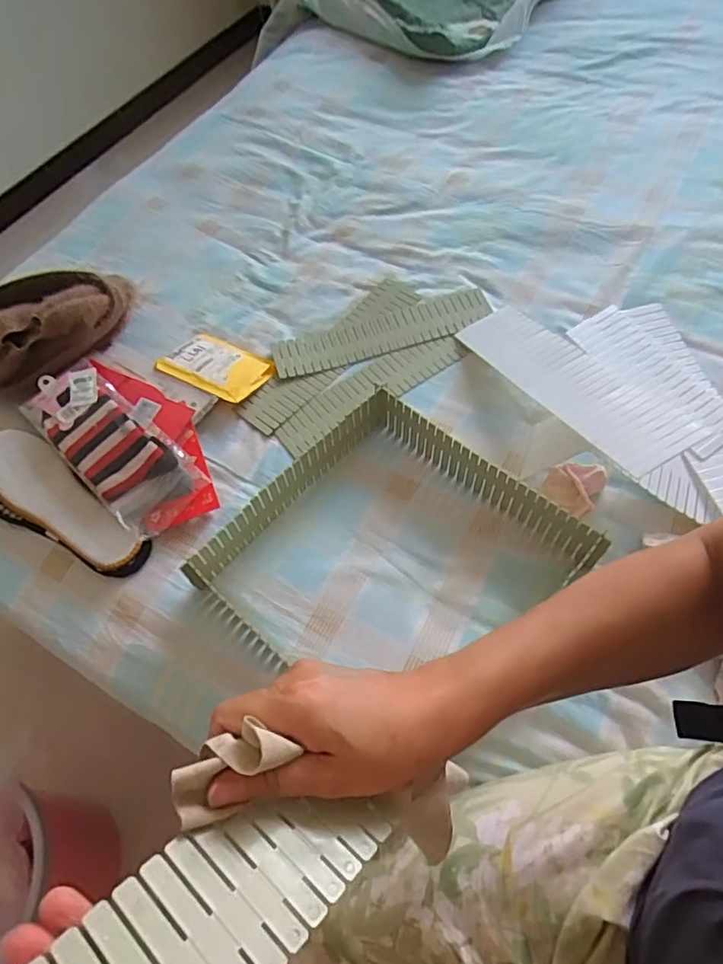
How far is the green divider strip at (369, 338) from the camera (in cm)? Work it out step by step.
Edge pixels: (275, 364), (488, 303)
Physical span ≈ 31.1 cm
Span in the image = √((488 - 275)² + (364 - 303)²) = 222 px
Focal length ≈ 560 px
Distance = focal length × physical span / span in the image = 560 × 31.1 / 222 = 78.5 cm
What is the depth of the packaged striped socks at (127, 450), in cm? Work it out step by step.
Edge pixels: (41, 376), (178, 518)
Physical span ≈ 23.4 cm
Span in the image = √((178 - 41)² + (518 - 376)²) = 197 px
Distance = focal length × physical span / span in the image = 560 × 23.4 / 197 = 66.5 cm
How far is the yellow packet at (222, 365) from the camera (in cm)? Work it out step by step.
Edge pixels: (155, 366), (275, 373)
Physical span ≈ 16.2 cm
Span in the image = √((275 - 155)² + (373 - 366)²) = 120 px
Distance = focal length × physical span / span in the image = 560 × 16.2 / 120 = 75.6 cm
